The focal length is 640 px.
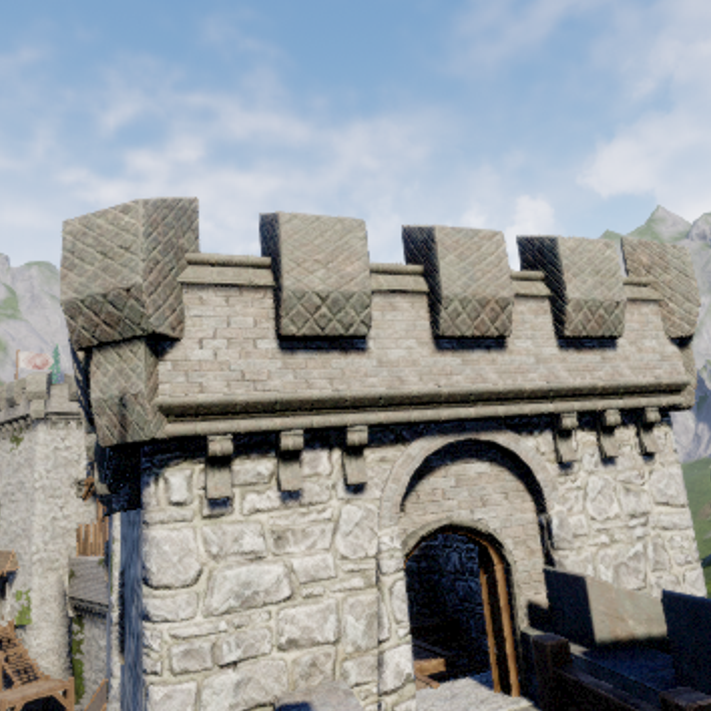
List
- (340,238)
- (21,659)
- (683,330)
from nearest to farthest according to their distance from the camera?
1. (340,238)
2. (683,330)
3. (21,659)

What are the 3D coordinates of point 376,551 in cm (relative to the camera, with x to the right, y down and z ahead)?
(36, 291, 982)

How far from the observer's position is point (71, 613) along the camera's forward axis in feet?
160

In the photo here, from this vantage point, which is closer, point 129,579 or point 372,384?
point 372,384

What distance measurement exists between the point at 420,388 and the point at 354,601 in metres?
3.24

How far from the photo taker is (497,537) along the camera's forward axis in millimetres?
10773

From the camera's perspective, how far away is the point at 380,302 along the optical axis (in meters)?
10.2

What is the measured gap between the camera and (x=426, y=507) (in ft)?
35.1

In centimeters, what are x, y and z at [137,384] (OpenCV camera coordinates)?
(-277, 35, 859)

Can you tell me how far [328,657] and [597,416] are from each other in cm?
622

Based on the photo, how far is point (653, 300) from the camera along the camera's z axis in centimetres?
1228

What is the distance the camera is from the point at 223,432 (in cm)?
904

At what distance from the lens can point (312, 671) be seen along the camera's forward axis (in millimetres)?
9152

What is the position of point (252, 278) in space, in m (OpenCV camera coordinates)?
(-1.47, -1.15, 9.48)

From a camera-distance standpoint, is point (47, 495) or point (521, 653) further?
point (47, 495)

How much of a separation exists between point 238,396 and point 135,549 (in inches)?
140

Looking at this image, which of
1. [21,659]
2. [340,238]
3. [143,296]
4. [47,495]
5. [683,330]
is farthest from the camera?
[47,495]

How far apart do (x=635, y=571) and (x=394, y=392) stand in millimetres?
5712

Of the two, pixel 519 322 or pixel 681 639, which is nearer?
pixel 681 639

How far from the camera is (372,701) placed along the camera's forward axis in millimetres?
9329

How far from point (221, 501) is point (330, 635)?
243 cm

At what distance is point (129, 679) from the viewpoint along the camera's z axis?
12.2 meters

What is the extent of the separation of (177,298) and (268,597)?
429cm
